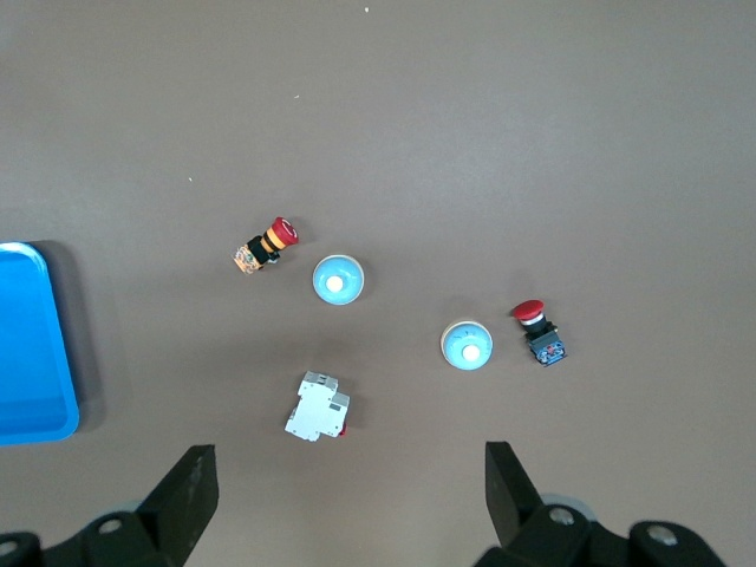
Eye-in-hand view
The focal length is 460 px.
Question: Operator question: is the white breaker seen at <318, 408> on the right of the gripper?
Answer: No

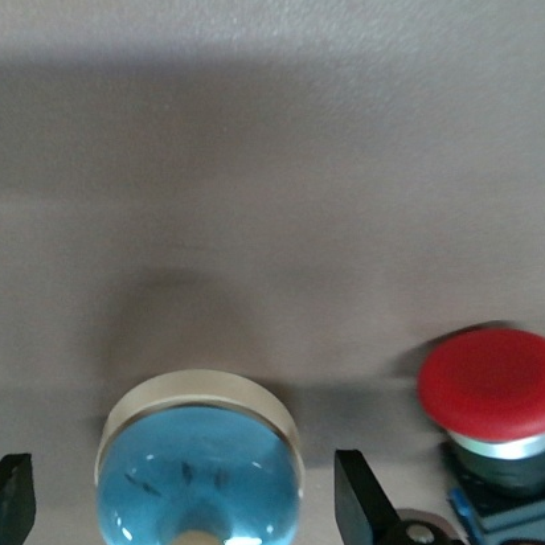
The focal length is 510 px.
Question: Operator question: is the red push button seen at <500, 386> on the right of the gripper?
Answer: Yes

